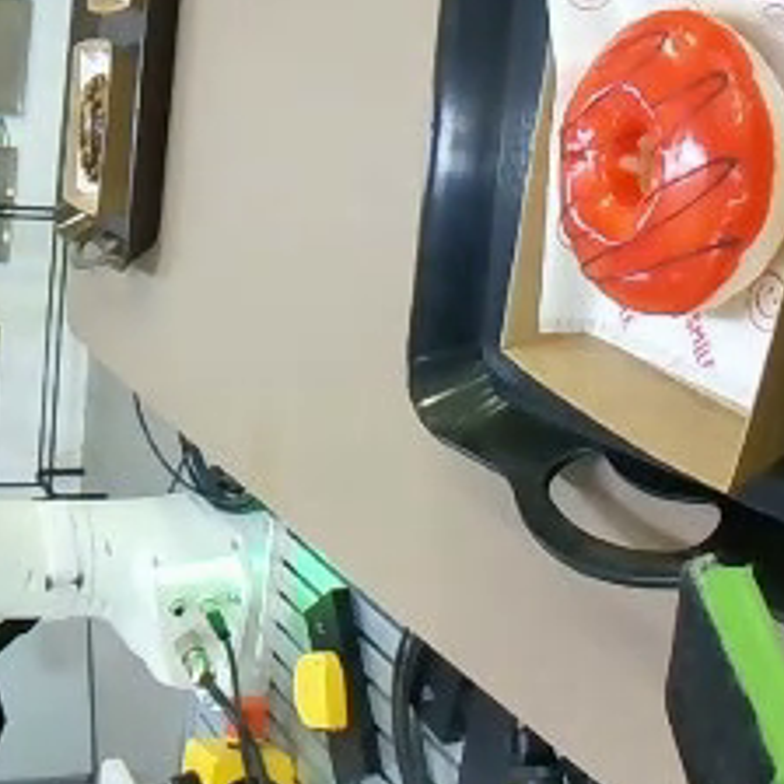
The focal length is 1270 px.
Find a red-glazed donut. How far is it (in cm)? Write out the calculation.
Location: (684, 152)
Edge pixels: (680, 12), (680, 313)
Size in the image = 313 - 12 = 301 px
Actual size ≈ 9.1 cm
Distance = focal length · actual size / size in the image = 1270 · 9.1 / 301 = 38.4 cm
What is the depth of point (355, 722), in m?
0.923
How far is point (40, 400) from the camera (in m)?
4.595
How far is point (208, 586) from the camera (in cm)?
112.5
